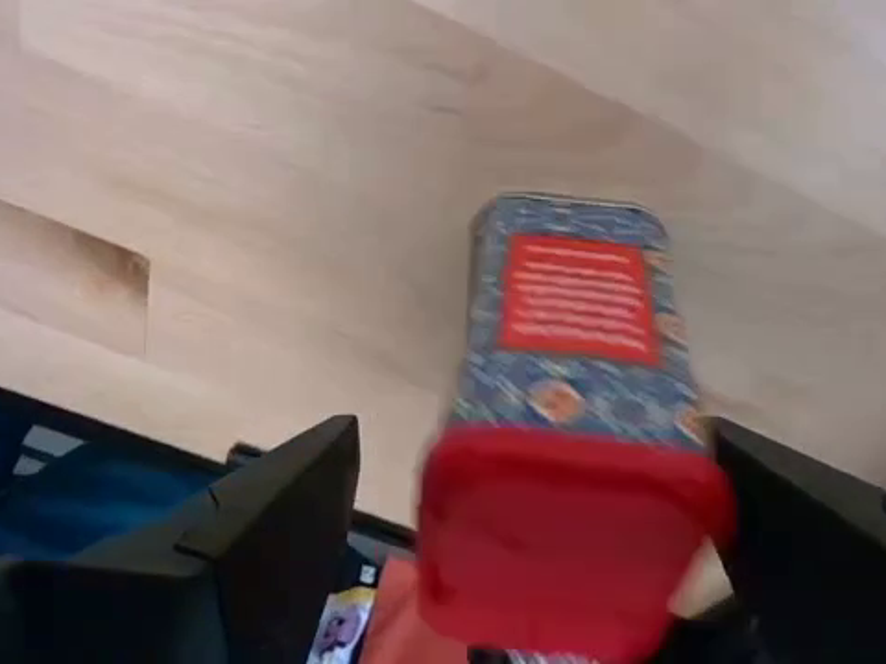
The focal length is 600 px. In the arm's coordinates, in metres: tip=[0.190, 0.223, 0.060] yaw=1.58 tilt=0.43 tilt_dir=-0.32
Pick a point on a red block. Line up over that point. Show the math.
Red block: pixel (574, 526)
Going straight down, the gripper lands at: (526, 436)
Gap right in the picture ≈ 0.008 m
Gap up in the picture ≈ 0.004 m
Picture right, in the arm's axes = (cos(yaw), sin(yaw)) = (cos(1.58), sin(1.58)) = (-0.009, 1.000)
Picture up, in the arm's axes = (-sin(yaw), cos(yaw)) = (-1.000, -0.009)
Move = gap right * picture right + gap up * picture up = 0.008 * (-0.009, 1.000) + 0.004 * (-1.000, -0.009) = (-0.004, 0.008) m
Goal = tip + move = (0.190, 0.223) + (-0.004, 0.008) = (0.186, 0.231) m
Distance to move = sqrt((-0.004)^2 + 0.008^2) = 0.009 m
Lined up already (within 0.02 m)? 0.009 < 0.02, so yes
